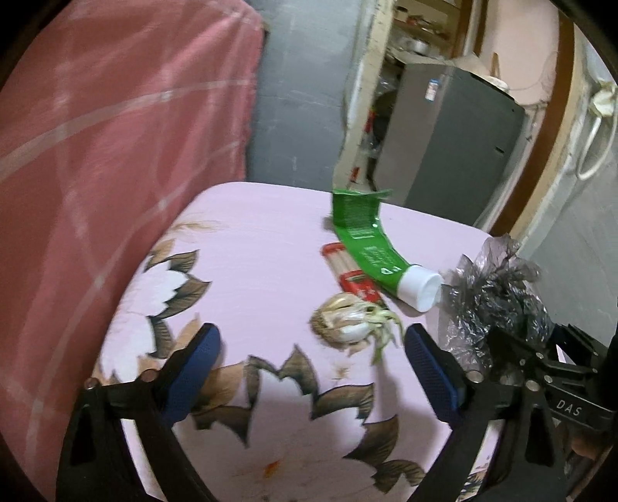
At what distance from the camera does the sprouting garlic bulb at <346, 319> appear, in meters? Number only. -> 0.132
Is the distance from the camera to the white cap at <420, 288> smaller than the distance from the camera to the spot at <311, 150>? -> Yes
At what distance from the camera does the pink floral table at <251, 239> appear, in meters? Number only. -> 0.197
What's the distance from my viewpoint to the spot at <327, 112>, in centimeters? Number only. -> 43.9
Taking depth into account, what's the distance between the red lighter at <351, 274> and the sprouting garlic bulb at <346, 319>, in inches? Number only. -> 2.0
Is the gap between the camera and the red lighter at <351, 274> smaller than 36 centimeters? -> Yes
